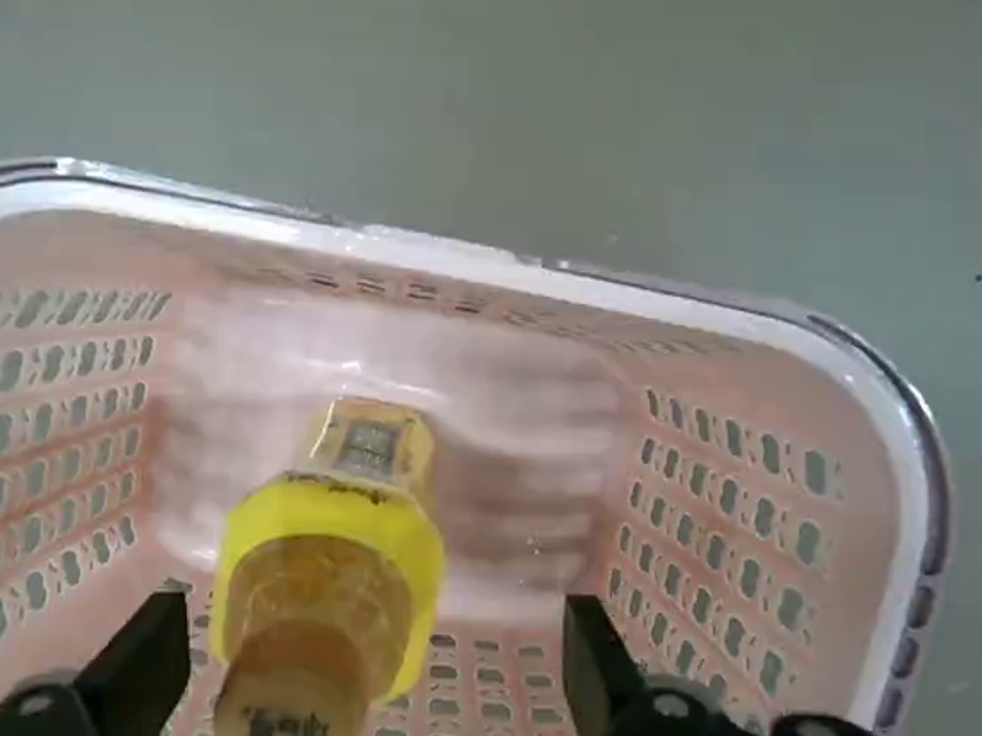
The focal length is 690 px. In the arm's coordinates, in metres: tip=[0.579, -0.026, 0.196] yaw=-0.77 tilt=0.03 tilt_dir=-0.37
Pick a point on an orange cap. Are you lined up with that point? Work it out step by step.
Orange cap: pixel (310, 633)
Going straight down, the gripper lands at: (379, 601)
Offset right in the image ≈ -0.013 m
Offset up in the image ≈ -0.001 m
Image right, in the arm's axes = (cos(yaw), sin(yaw)) = (cos(-0.77), sin(-0.77)) = (0.718, -0.696)
Image up, in the arm's axes = (-sin(yaw), cos(yaw)) = (0.696, 0.718)
Move = offset right × image right + offset up × image up = -0.013 × (0.718, -0.696) + (-0.001) × (0.696, 0.718) = (-0.010, 0.008) m
New position = tip + move = (0.579, -0.026) + (-0.010, 0.008) = (0.569, -0.018) m
Distance to move = √((-0.010)² + 0.008²) = 0.013 m
Lined up (within 0.02 m)? 0.013 < 0.02, so yes
